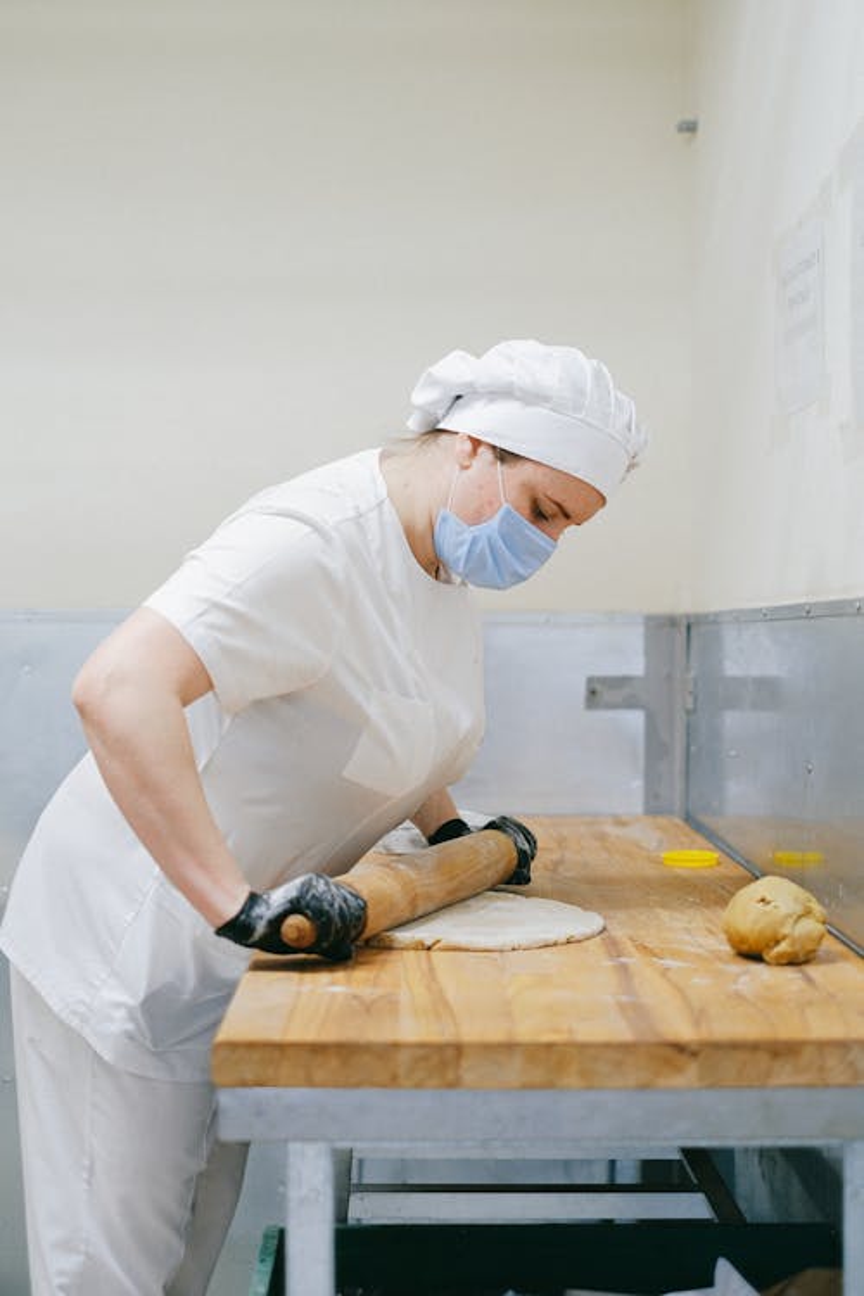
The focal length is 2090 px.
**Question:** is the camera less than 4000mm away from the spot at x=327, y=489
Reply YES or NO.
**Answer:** YES

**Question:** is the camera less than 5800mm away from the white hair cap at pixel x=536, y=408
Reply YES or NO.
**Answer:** YES

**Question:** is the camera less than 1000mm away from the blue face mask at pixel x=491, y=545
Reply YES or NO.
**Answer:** NO

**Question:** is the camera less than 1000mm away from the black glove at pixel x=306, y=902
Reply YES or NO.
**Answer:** NO

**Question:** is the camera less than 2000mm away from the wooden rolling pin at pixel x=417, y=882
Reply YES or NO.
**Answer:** NO

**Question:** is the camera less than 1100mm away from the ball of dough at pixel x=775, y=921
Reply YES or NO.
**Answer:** NO

